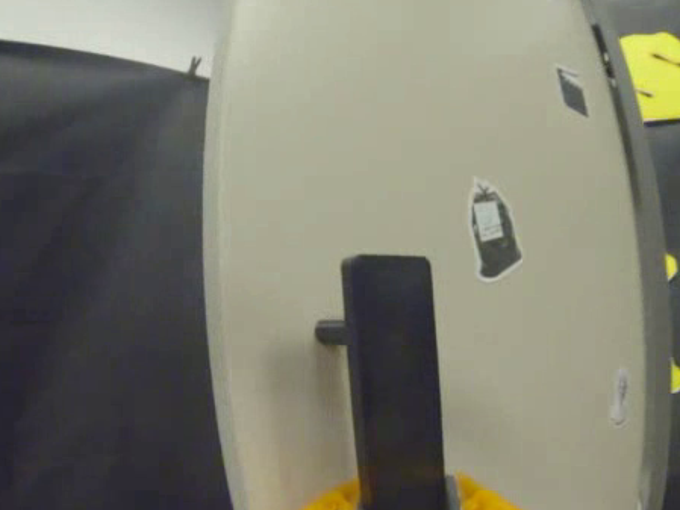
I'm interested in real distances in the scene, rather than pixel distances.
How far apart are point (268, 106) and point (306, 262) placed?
0.06m

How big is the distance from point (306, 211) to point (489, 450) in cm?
13.7

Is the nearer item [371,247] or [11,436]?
[371,247]

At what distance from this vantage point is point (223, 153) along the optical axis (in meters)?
0.15

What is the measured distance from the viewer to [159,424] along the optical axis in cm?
61.1

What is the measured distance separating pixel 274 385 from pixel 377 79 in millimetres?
141

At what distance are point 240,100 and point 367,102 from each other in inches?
2.16

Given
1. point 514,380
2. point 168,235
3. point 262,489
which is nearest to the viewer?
point 262,489

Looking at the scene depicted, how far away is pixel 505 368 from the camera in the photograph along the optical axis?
0.663 ft

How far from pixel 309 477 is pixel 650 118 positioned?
0.83m

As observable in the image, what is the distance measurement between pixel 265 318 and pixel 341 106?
9.5 centimetres

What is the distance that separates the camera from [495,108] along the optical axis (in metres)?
0.23

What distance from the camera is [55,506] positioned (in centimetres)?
49.0

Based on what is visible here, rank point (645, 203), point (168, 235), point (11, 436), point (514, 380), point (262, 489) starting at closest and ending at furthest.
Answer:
1. point (262, 489)
2. point (514, 380)
3. point (645, 203)
4. point (11, 436)
5. point (168, 235)

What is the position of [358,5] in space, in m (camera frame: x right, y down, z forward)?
(0.004, -0.128, 0.192)

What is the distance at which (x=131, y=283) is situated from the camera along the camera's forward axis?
644mm

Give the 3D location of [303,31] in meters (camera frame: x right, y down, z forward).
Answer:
(-0.017, -0.101, 0.174)

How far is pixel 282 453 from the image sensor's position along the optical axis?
0.461 ft

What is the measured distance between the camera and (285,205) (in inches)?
6.26

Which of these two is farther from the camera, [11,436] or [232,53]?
[11,436]

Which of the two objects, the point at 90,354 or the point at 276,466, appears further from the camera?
the point at 90,354

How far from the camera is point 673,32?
2.093 ft

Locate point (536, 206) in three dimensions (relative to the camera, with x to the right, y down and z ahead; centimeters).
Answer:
(10.2, -3.0, 23.8)
